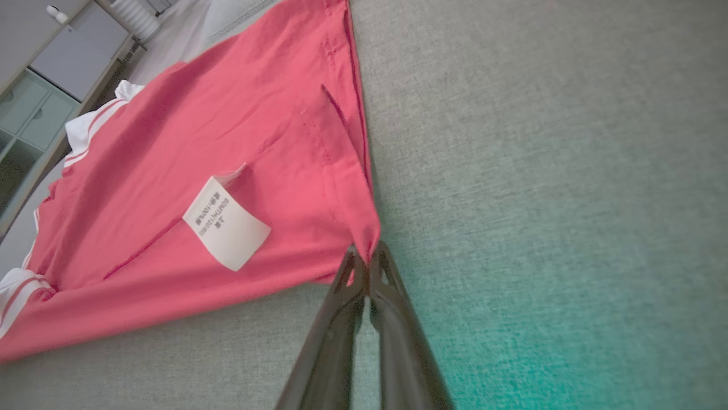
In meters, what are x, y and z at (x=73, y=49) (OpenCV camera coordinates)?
(-2.072, -1.267, 1.852)

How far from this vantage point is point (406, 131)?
0.441 ft

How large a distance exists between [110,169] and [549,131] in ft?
1.01

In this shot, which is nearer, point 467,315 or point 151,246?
point 467,315

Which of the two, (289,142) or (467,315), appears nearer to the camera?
(467,315)

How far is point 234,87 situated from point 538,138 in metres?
0.20

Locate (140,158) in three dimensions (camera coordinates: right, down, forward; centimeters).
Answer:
(-18.5, -5.7, 22.6)

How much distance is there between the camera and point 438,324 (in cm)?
10.3

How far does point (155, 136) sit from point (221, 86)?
0.244ft

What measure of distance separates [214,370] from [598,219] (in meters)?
0.17

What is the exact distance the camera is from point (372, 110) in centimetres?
14.8

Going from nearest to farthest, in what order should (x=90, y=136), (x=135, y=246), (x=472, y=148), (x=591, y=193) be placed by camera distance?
1. (x=591, y=193)
2. (x=472, y=148)
3. (x=135, y=246)
4. (x=90, y=136)

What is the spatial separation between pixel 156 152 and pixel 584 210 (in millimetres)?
272

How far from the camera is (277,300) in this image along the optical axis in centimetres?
13.1

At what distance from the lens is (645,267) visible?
0.264 feet

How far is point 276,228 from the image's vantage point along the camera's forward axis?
13.4cm

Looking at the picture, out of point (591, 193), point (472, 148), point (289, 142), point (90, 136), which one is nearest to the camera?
point (591, 193)

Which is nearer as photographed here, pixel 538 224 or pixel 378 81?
pixel 538 224

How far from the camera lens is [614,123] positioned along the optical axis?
0.10 meters

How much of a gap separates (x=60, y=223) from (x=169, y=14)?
3807 millimetres

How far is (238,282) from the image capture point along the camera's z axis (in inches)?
5.33

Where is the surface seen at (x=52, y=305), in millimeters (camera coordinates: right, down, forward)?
(-210, 53, 178)

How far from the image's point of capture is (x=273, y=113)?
17.1 cm
